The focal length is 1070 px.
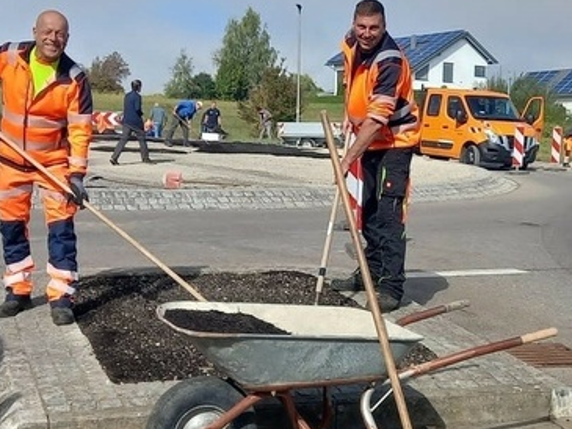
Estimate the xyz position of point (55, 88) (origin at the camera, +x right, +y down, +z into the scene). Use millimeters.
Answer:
(-1380, -756, 6450)

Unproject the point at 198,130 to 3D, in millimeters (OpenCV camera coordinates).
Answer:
(-4525, -4325, 55292)

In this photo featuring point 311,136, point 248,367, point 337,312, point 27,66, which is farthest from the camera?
point 311,136

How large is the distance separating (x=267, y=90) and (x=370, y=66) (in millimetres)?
49807

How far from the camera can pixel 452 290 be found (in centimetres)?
916

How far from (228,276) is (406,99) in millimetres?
1782

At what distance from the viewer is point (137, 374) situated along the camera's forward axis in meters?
5.29

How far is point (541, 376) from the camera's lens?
5761 mm

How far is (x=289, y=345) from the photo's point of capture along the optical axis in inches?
167

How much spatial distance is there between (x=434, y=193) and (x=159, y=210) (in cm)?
625

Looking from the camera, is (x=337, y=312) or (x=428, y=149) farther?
(x=428, y=149)

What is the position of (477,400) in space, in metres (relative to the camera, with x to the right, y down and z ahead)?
(0.97, 0.94, 5.35)

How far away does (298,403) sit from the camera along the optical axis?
16.5 ft

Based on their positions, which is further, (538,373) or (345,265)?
(345,265)

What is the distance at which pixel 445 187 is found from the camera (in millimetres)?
19569

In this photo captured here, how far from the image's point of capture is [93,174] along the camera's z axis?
1865 cm

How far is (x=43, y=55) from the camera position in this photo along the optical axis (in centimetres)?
639

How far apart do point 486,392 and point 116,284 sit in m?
2.96

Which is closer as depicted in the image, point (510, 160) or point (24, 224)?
point (24, 224)

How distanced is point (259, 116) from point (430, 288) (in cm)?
4583

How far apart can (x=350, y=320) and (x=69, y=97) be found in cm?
253

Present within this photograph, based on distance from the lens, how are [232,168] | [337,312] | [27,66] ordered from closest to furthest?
[337,312] → [27,66] → [232,168]

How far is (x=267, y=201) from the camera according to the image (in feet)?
52.2
